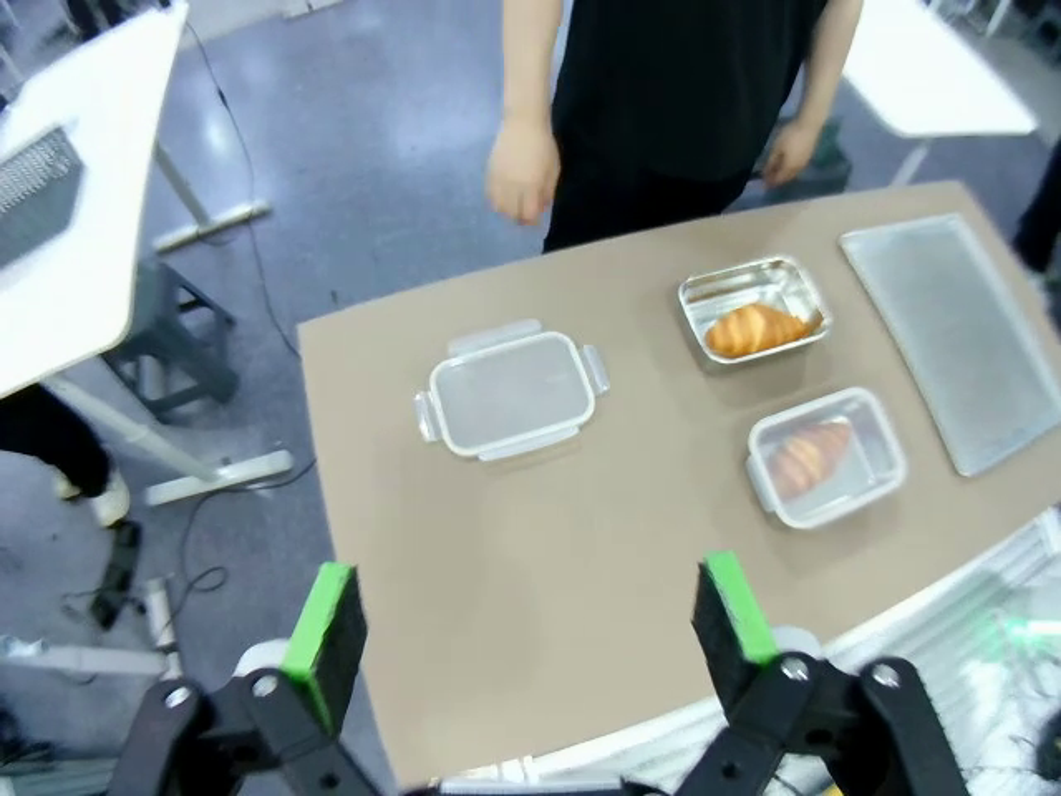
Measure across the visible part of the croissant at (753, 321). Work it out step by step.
Actual size ≈ 5.8 cm
Opposite edges: (749, 306), (761, 351)
Size in pixels = √((761 - 749)² + (351 - 306)²) = 47 px
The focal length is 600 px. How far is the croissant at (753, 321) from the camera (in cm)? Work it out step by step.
Distance = focal length × actual size / size in pixels = 600 × 5.8 / 47 = 74.0 cm
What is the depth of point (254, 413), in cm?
170.6
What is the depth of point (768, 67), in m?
0.66
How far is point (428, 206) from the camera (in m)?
1.96
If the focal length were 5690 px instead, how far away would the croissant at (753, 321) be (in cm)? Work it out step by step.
Distance = focal length × actual size / size in pixels = 5690 × 5.8 / 47 = 702.2 cm
